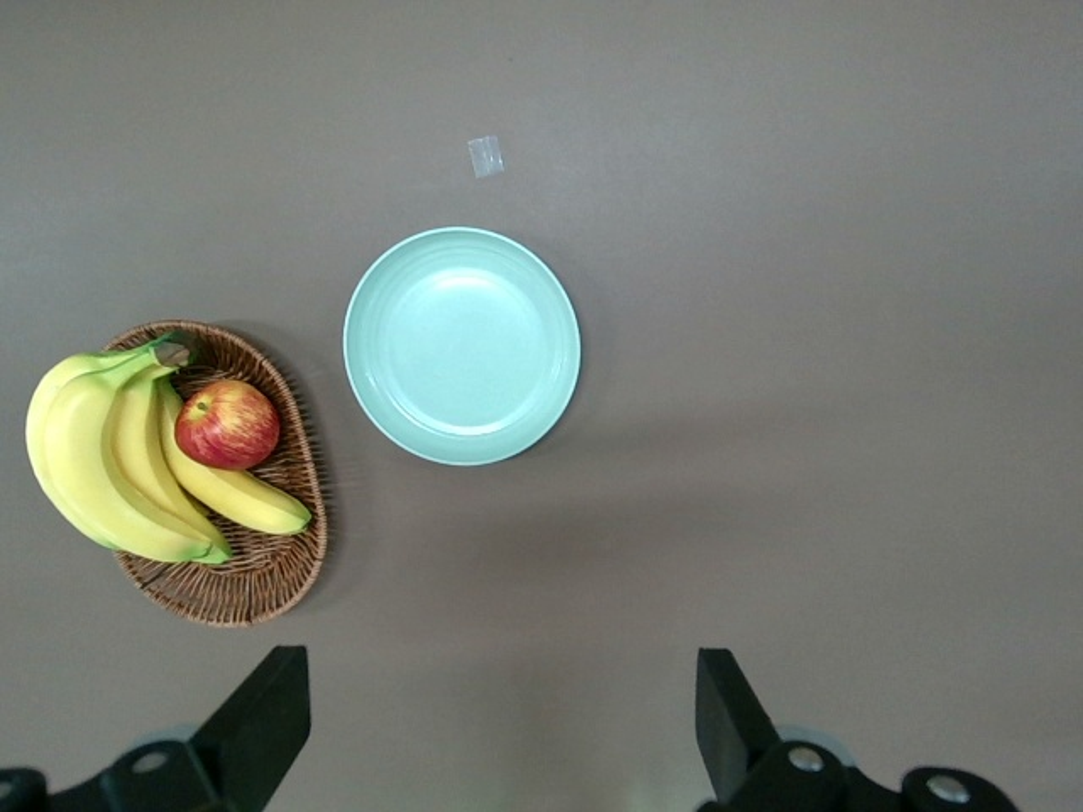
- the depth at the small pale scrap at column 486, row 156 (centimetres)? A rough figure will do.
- 53 centimetres
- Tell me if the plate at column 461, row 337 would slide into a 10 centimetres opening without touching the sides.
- no
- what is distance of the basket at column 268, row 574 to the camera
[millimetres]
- 608 millimetres
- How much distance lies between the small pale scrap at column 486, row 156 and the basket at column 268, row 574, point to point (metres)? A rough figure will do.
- 0.42 metres
